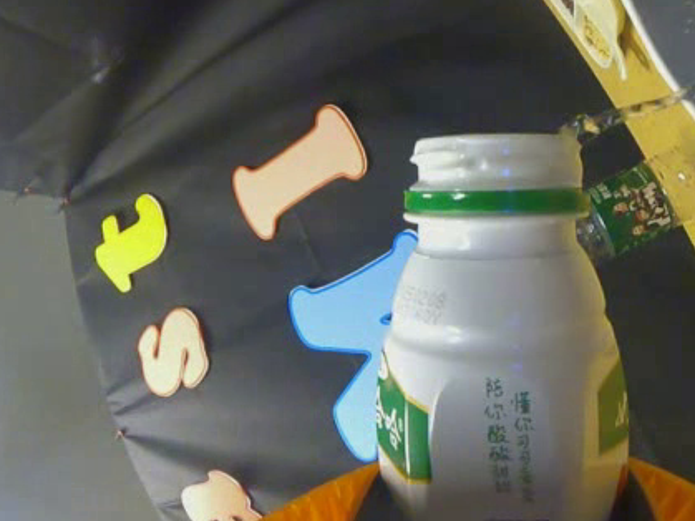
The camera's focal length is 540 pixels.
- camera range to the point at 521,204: 98 millimeters
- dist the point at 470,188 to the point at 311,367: 865 millimeters
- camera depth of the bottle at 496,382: 97 millimeters
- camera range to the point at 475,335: 99 millimeters
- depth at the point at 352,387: 887 millimeters
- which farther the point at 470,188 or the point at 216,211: the point at 216,211
